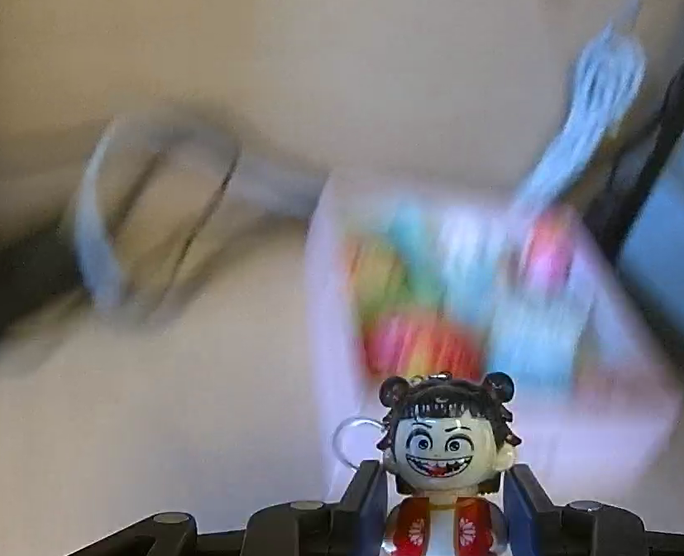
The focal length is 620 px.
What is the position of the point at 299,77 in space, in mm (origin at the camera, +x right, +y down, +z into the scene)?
(-31, -134, 398)

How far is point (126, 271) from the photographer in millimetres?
410

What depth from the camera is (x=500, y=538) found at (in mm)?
115

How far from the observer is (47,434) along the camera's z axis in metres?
0.301

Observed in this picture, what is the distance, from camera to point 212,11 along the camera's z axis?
0.347 metres

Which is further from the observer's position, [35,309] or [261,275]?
[261,275]

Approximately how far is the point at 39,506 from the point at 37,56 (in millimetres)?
249

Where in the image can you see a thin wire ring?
[357, 441]

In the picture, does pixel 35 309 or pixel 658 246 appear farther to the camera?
pixel 658 246

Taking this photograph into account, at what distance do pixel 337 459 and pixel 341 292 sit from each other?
0.090 meters

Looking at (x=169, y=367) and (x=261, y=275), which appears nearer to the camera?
(x=169, y=367)

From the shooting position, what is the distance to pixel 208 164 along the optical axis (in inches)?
16.13

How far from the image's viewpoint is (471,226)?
0.453 meters

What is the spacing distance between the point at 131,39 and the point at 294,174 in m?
0.157

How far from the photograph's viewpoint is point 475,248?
0.444 metres

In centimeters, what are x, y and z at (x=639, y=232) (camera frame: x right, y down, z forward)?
(24.5, -4.1, 47.1)

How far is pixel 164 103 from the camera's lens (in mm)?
375

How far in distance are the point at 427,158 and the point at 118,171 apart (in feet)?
0.767
